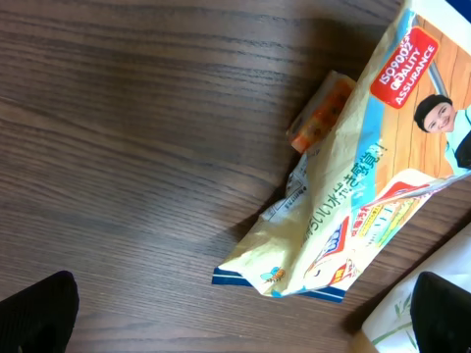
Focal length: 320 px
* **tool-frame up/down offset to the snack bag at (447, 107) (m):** up: 0.038
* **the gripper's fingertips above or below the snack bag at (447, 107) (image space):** below
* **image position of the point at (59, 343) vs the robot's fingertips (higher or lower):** lower
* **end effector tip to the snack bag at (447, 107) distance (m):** 0.123
